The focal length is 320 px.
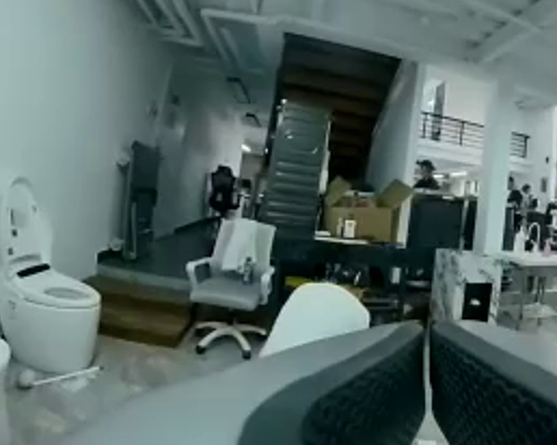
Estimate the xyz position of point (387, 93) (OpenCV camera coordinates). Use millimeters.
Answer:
(1246, -1565, 3632)

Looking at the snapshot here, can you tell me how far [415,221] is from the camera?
3.135 meters

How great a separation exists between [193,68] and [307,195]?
2.749 meters

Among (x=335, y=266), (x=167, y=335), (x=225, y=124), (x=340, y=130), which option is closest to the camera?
(x=167, y=335)

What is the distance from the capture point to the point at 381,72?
334.9 centimetres

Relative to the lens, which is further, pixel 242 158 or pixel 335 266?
pixel 242 158

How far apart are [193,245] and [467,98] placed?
396.1cm

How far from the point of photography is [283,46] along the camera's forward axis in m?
3.250

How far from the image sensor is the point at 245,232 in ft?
9.071

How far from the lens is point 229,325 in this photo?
2.657 metres

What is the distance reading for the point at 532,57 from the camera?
237.6 cm

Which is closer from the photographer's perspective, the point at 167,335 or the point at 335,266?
the point at 167,335

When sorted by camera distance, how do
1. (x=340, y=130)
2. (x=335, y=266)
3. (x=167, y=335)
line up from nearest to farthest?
(x=167, y=335), (x=335, y=266), (x=340, y=130)

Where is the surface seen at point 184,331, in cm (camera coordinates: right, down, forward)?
(-73.2, 81.8, 264.2)

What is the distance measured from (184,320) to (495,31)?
3.680m

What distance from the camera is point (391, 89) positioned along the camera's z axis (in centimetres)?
354.7

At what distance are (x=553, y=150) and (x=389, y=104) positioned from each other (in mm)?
2422

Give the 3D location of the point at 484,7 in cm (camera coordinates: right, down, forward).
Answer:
(136.6, -156.1, 169.5)

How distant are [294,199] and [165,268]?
138.6cm

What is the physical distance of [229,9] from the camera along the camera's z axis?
2988mm

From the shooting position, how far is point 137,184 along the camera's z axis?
333.2cm

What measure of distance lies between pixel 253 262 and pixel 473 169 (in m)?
2.895

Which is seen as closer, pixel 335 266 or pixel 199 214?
pixel 335 266
